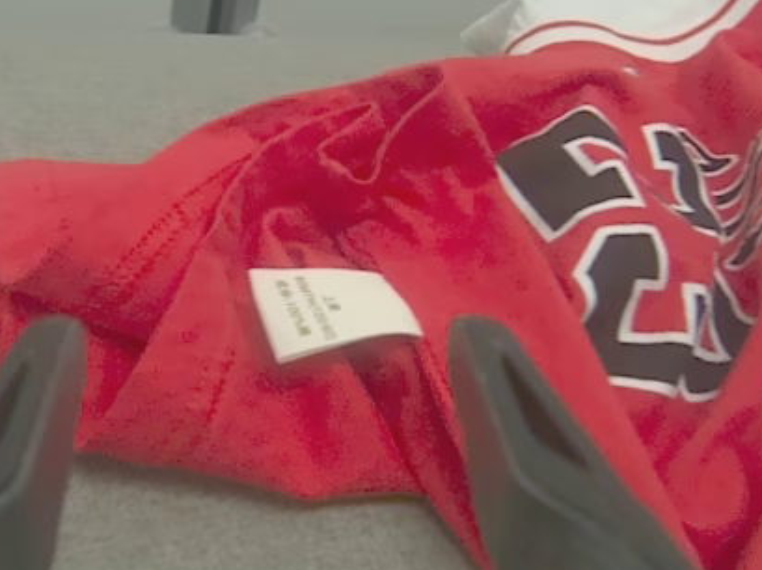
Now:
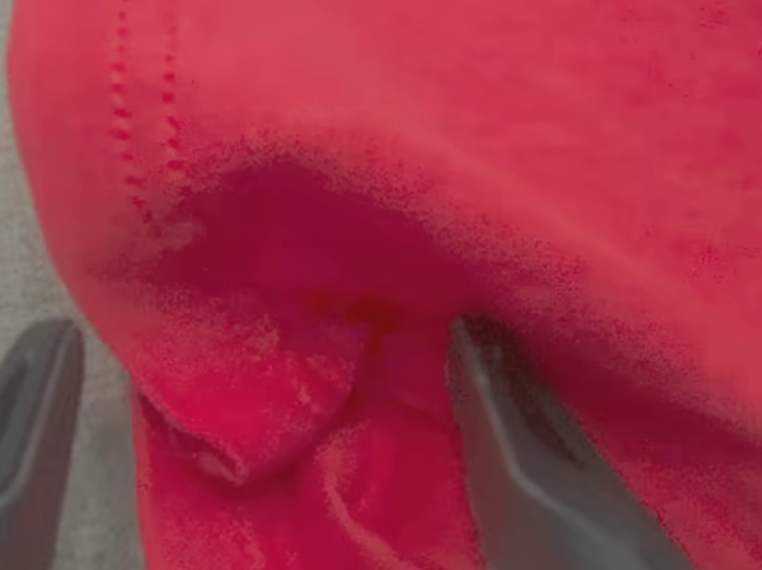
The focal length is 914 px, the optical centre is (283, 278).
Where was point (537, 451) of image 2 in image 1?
on the gripper
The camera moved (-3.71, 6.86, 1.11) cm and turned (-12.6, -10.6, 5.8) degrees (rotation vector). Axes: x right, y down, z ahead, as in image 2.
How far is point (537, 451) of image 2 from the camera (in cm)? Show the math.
In image 1: it moves with the camera, so can't triangulate
Depth ≈ 8.2 cm
